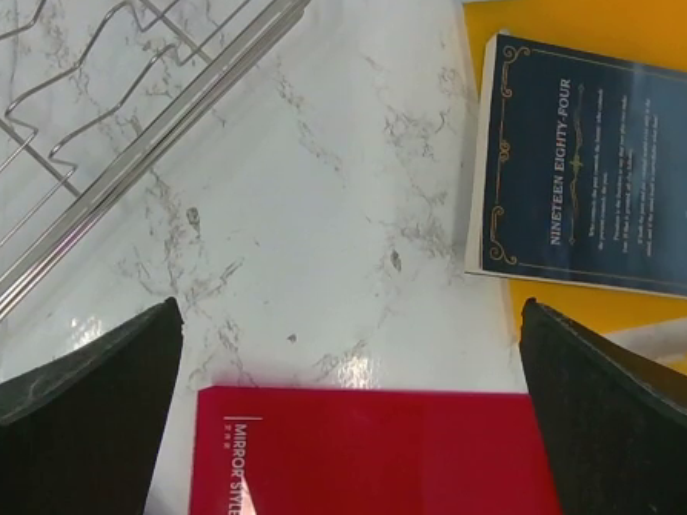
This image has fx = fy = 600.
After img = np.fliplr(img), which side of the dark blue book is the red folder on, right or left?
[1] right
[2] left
1
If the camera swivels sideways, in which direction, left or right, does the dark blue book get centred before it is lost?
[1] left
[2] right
2
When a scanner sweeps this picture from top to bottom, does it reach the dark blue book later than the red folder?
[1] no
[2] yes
1
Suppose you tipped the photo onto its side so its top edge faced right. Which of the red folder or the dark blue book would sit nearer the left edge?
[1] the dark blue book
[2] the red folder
2
